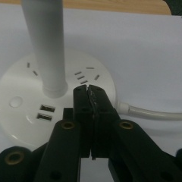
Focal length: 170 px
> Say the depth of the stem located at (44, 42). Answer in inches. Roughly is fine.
4
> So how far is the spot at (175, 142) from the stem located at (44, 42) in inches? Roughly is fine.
6
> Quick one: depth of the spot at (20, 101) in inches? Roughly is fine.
6
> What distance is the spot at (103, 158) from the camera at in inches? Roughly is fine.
6
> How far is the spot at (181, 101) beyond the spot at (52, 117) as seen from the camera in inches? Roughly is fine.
2
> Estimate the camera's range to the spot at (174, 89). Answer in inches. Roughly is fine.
8
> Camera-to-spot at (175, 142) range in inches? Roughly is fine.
7
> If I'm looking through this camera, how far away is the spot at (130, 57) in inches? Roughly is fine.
9
